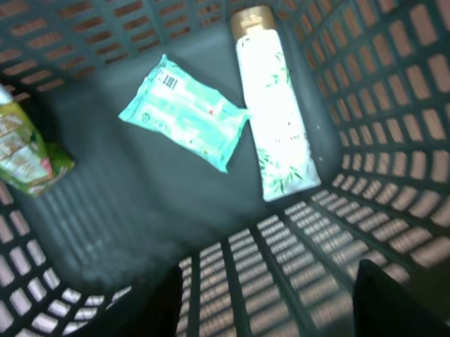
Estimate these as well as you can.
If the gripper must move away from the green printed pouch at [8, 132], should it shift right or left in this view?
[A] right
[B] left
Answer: A
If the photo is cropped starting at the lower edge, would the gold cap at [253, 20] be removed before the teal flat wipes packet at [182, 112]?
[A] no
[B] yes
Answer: A
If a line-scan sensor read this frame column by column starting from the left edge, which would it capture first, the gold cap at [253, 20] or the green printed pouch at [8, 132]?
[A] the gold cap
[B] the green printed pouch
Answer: B
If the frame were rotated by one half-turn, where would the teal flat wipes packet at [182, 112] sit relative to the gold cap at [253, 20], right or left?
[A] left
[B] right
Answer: B
